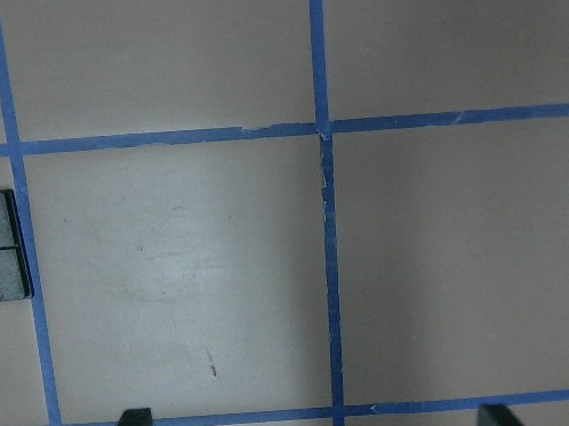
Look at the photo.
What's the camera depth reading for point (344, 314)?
about 43.6 centimetres

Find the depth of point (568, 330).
about 44.5 centimetres

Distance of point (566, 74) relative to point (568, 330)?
about 20.7 centimetres

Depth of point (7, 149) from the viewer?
about 40.6 centimetres

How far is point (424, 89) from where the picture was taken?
about 41.0 centimetres

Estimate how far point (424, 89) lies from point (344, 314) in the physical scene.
about 18.9 centimetres

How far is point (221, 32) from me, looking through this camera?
about 39.9 centimetres

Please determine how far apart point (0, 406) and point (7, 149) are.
about 21.8 centimetres

